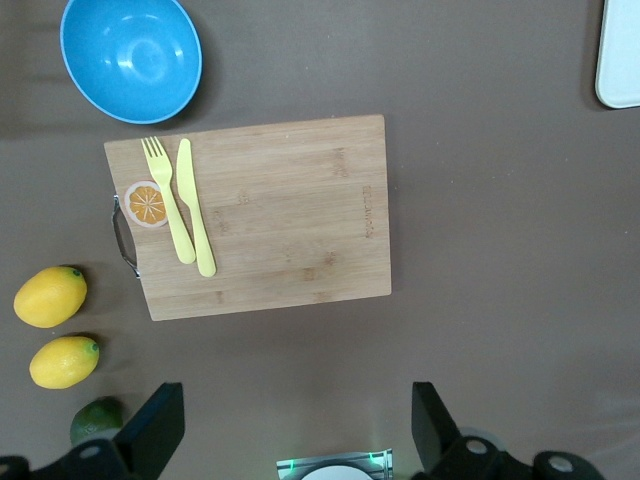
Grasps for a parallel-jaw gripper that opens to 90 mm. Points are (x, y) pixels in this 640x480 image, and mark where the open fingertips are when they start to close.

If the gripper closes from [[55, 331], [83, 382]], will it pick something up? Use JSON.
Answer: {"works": true}

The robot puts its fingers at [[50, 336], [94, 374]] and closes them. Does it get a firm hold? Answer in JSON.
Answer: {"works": true}

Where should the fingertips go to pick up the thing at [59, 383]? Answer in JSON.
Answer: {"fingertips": [[33, 353], [103, 363]]}

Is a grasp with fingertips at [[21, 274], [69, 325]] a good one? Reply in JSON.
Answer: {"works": true}

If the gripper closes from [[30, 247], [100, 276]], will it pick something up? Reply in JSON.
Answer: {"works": false, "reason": "slips"}

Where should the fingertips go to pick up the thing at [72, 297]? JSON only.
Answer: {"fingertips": [[28, 269], [82, 318]]}

